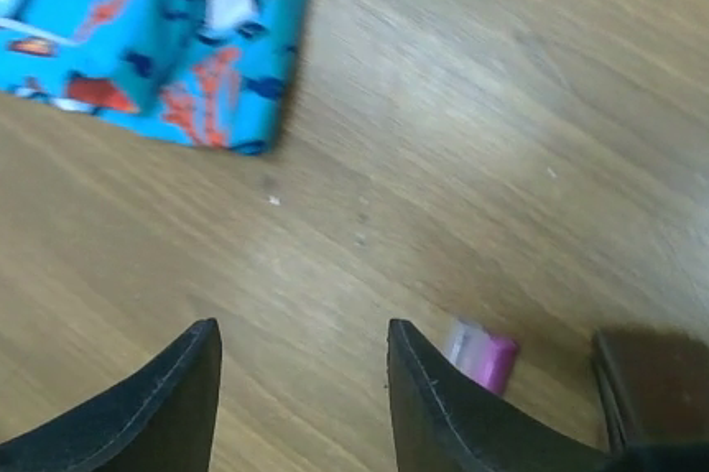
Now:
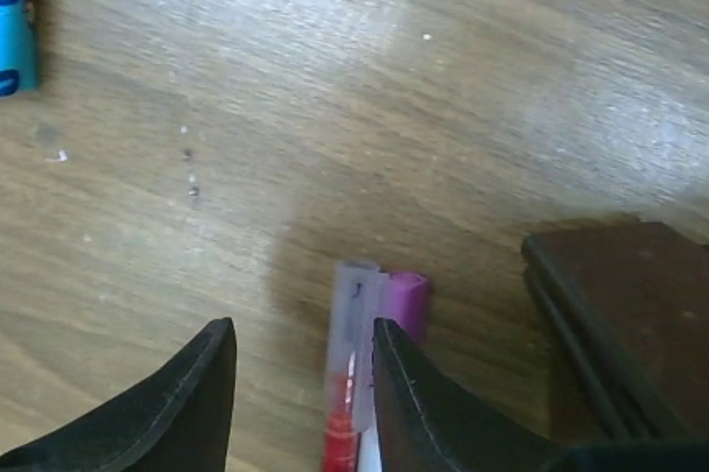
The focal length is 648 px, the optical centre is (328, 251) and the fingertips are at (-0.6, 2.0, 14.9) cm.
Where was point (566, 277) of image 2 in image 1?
[615, 362]
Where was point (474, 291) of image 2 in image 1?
[550, 362]
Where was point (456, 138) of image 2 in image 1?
[557, 247]
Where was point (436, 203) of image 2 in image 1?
[534, 290]
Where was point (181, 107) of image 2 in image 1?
[365, 185]
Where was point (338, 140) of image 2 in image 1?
[470, 230]
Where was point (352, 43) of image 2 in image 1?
[496, 166]
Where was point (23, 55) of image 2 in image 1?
[270, 130]
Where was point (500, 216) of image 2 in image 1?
[581, 311]
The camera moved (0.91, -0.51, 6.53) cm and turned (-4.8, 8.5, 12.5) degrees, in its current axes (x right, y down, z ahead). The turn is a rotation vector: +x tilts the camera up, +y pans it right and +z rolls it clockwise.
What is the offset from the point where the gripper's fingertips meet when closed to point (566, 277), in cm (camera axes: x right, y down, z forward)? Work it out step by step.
Same point in image 1: (615, 362)
Lens distortion: small
Without the rotation = (615, 362) rotated by (4.8, -8.5, -12.5) degrees = (516, 252)
Disparity in x = 516 - 566 = -50 px
Pixels from centre = 516 - 328 = 188 px
Depth = (focal length * move right - pixels from centre * move ahead) / disparity = (648 * 0.91 - 188 * 6.53) / (-50) = (589.68 - 1227.64) / (-50) = -637.96 / (-50) = 12.8 cm
Right of the camera = (x - centre x) * depth / focal length = (566 - 328) * 12.8 / 648 = 4.7 cm
Down from the camera = (y - centre y) * depth / focal length = (277 - 251) * 12.8 / 648 = 0.5 cm
Offset = (right, down, depth) - fingertips = (4.7, 0.5, 12.8) - (-0.6, 2.0, 14.9) = (5.3, -1.5, -2.1) cm
Would the fingertips close on that exact spot? no
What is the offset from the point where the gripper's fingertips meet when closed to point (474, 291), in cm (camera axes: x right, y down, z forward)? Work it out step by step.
Same point in image 1: (550, 362)
Lens distortion: small
Without the rotation = (550, 362) rotated by (4.8, -8.5, -12.5) degrees = (458, 266)
Disparity in y = 266 - 291 = -25 px
Pixels from centre = 266 - 251 = 15 px
Depth = (focal length * move down - pixels from centre * move ahead) / disparity = (648 * (-0.51) - 15 * 6.53) / (-25) = (-330.48 - 97.95) / (-25) = -428.43 / (-25) = 17.1 cm
Right of the camera = (x - centre x) * depth / focal length = (474 - 328) * 17.1 / 648 = 3.9 cm
Down from the camera = (y - centre y) * depth / focal length = (291 - 251) * 17.1 / 648 = 1.1 cm
Offset = (right, down, depth) - fingertips = (3.9, 1.1, 17.1) - (-0.6, 2.0, 14.9) = (4.5, -0.9, 2.2) cm
Would the fingertips close on that exact spot? no
